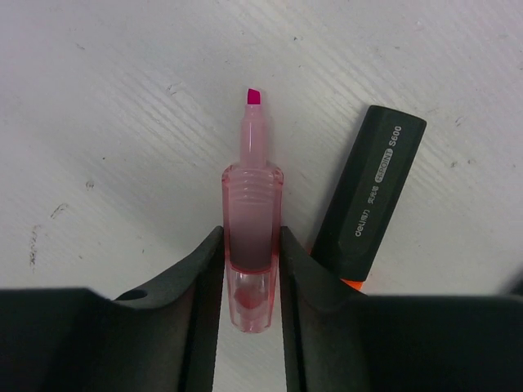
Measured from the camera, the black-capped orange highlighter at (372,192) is thirteen centimetres away.
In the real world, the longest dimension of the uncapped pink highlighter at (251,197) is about eleven centimetres.
